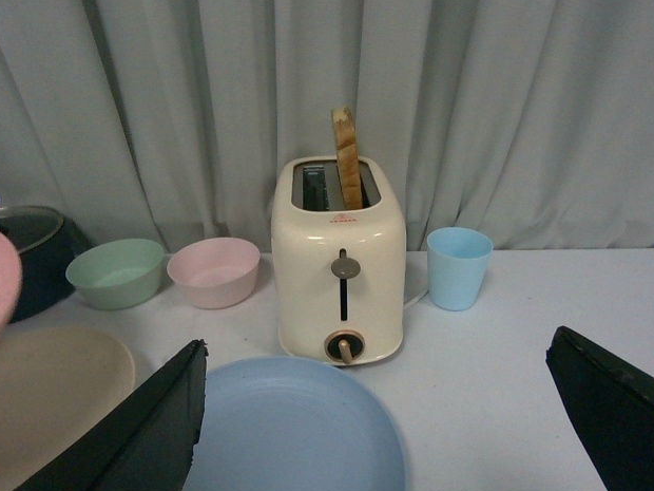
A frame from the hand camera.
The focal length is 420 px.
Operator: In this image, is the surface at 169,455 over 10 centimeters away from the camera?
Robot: Nope.
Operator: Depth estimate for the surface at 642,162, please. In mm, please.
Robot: About 544 millimeters.
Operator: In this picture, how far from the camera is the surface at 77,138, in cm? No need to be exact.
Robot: It's roughly 52 centimeters from the lens.
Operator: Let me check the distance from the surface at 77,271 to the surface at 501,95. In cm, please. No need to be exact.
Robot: Around 57 centimeters.
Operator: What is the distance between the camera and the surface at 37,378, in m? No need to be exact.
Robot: Somewhere near 0.43 meters.
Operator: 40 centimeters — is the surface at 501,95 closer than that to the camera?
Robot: Nope.
